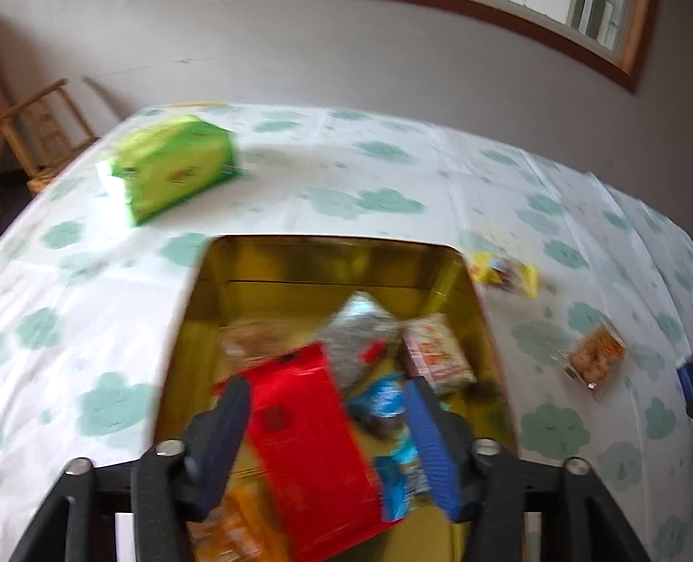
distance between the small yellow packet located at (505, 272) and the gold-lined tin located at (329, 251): 14.9 cm.
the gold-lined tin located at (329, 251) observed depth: 21.7 cm.
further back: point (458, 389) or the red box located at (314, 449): Point (458, 389).
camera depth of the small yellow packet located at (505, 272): 25.6 cm.
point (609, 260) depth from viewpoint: 32.8 cm.
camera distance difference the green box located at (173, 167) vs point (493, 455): 20.7 cm.
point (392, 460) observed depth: 15.6 cm.
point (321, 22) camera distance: 85.5 cm.
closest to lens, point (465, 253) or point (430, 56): Point (465, 253).
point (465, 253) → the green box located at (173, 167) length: 28.8 cm.
